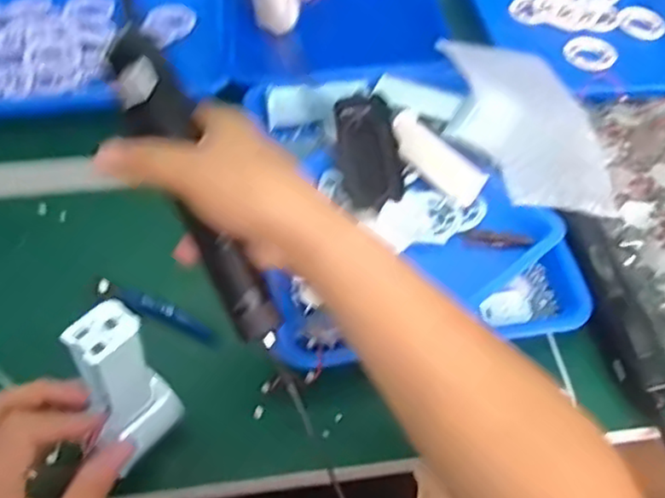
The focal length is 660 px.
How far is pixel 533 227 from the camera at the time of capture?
1.839 feet

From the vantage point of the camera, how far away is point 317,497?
718 mm

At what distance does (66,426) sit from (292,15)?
1.813 feet

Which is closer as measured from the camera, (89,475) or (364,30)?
(89,475)

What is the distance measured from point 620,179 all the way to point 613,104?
11.1cm

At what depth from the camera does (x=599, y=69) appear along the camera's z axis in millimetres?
743

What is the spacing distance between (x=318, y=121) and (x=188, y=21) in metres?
0.25

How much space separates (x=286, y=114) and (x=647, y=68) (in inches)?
16.37

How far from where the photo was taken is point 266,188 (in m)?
0.40

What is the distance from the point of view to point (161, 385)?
0.46m

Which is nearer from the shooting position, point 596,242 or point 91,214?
point 596,242

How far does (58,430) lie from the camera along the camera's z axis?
15.51 inches

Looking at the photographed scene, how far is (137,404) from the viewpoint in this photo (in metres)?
0.42

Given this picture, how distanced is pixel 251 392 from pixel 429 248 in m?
0.19

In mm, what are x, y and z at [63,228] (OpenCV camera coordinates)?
(-241, -18, 608)

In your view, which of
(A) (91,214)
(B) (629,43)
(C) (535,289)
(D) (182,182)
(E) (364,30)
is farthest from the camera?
(E) (364,30)

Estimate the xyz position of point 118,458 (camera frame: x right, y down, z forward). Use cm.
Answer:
(-13.0, 12.8, 40.5)

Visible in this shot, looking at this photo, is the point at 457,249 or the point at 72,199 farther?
the point at 72,199

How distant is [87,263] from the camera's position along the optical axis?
596mm

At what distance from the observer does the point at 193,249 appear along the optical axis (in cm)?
42.4

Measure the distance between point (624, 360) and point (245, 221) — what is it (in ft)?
0.99

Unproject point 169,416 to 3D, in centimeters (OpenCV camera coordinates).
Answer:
(-11.2, 11.6, 45.6)

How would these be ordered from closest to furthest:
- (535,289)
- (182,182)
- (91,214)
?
(182,182) < (535,289) < (91,214)
